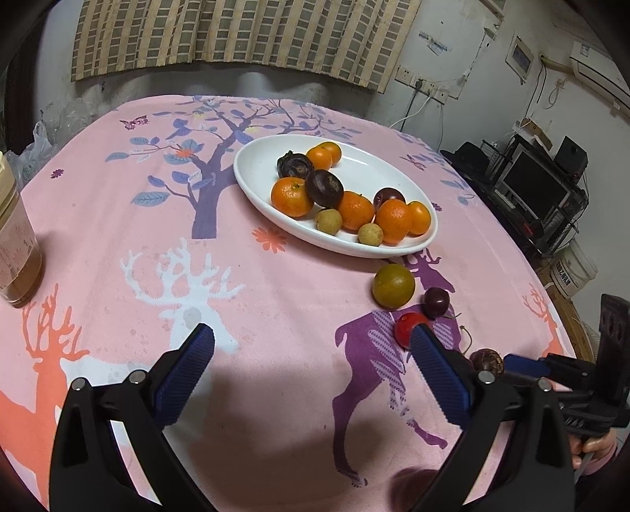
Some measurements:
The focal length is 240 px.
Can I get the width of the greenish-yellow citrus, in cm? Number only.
3.8
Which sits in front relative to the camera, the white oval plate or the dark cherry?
dark cherry
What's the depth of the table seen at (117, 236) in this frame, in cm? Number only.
16.9
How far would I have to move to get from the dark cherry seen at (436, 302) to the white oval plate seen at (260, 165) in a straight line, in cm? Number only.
25.6
